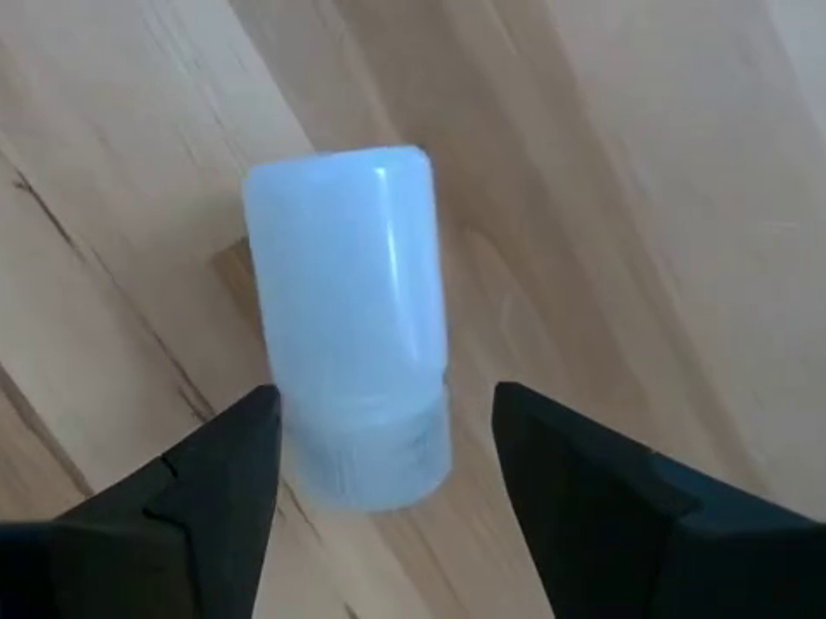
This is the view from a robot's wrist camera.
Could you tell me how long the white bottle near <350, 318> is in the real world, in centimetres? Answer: 6.4cm.
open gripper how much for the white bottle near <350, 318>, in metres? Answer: 0.033m.
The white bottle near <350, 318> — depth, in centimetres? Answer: 9.4cm.
